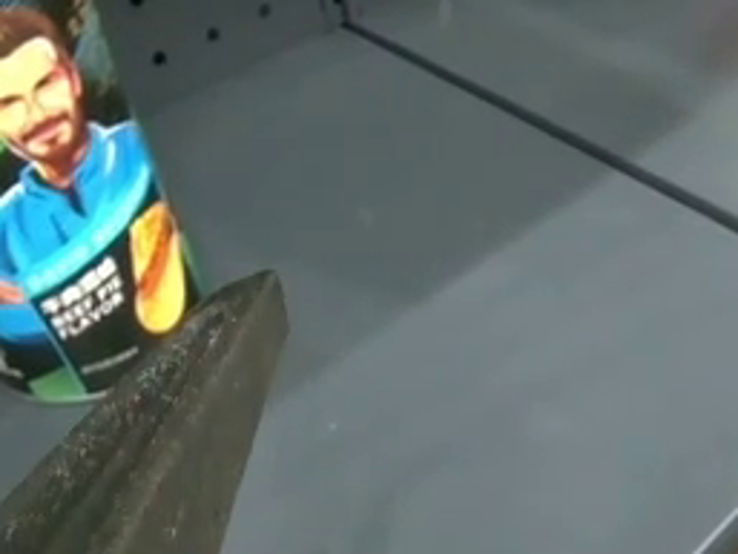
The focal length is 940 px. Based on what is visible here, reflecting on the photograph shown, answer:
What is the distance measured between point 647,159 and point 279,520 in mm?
188

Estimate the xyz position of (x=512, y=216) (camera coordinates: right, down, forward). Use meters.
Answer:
(0.052, -0.022, 0.337)

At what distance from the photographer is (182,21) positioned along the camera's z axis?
0.42 m

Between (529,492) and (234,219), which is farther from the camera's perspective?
(234,219)

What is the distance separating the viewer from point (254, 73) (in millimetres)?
441

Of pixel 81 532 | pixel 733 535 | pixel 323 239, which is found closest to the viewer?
pixel 81 532

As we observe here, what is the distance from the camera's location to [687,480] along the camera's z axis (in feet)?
0.79

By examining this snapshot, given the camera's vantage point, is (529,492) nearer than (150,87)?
Yes

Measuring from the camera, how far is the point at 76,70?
259mm

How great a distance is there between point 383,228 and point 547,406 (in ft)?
0.33

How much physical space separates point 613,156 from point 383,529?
0.17 m

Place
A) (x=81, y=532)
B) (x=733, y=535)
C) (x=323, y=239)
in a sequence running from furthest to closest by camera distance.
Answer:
(x=323, y=239), (x=733, y=535), (x=81, y=532)

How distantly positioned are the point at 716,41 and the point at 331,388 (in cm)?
23.5

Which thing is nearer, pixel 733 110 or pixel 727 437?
pixel 727 437

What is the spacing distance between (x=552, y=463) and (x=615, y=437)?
0.065 feet

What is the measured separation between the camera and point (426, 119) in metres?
0.39

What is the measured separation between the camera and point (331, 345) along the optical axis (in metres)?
0.31

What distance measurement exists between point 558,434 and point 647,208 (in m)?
0.10

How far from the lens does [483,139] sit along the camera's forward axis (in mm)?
373

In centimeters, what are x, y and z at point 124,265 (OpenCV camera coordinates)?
(-6.7, -0.2, 29.1)

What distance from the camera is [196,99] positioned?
16.92 inches

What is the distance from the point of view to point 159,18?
1.376 feet

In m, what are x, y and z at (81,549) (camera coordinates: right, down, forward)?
(-0.024, 0.023, 0.084)
